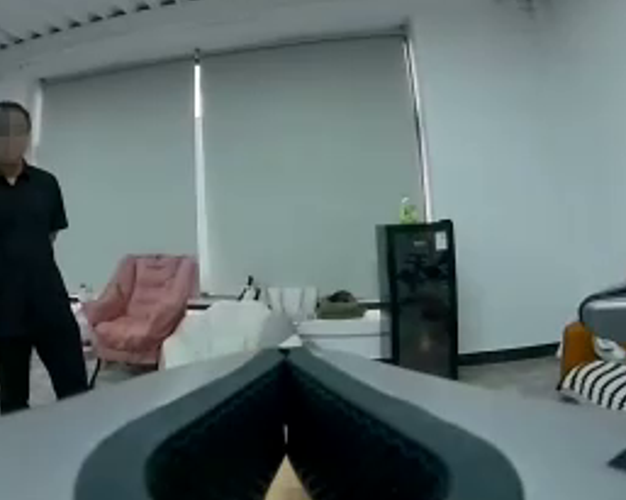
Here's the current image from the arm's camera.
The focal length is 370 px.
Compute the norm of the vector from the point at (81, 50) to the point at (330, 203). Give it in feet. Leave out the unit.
8.3
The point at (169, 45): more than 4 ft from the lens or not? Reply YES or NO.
YES
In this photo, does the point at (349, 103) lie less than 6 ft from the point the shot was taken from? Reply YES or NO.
NO
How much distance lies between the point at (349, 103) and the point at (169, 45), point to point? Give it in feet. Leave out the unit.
5.3
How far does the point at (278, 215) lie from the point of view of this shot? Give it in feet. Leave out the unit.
9.2
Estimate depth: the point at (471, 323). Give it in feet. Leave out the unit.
8.6
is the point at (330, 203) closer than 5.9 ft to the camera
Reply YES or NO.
NO
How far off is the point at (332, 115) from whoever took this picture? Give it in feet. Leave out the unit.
8.9
